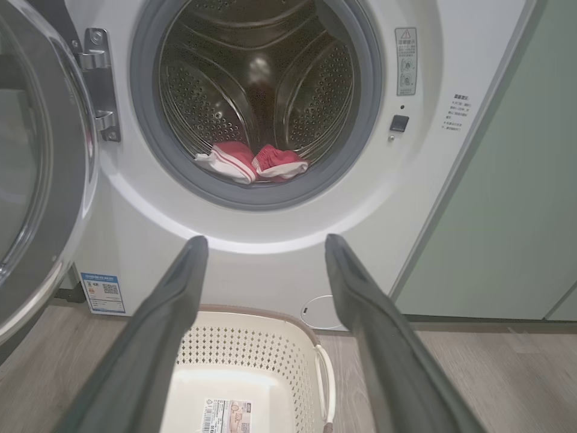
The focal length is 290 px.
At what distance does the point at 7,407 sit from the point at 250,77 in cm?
81.4

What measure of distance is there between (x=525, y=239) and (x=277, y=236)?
1.586 ft

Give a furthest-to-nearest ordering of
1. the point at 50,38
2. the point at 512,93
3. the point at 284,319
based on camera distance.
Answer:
the point at 284,319 > the point at 512,93 > the point at 50,38

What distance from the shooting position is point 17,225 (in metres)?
0.29

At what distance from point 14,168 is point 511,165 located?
68.2 centimetres

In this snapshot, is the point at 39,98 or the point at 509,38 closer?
the point at 39,98

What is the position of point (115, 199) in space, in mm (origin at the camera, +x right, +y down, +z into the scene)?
(-278, -27, 458)

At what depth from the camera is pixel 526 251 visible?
599 millimetres

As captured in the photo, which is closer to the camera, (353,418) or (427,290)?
(353,418)

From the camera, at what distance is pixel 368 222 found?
20.01 inches

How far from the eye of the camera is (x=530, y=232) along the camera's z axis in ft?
1.87

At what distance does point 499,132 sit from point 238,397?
63.1 cm

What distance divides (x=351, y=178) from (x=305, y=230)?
0.12m

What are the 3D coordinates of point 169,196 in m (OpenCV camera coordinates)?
(-0.197, -0.033, 0.482)

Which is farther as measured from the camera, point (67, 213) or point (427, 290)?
point (427, 290)

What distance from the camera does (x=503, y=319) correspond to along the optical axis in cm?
73.0

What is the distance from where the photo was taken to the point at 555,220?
0.56 m

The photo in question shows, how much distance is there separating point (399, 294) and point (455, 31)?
0.48 m

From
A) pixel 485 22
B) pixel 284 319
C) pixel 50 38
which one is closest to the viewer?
pixel 50 38

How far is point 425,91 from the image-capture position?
418mm

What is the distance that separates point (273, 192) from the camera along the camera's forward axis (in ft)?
1.67

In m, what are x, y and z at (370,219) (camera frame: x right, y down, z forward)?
(0.138, 0.005, 0.506)

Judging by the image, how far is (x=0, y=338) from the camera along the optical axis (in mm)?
210
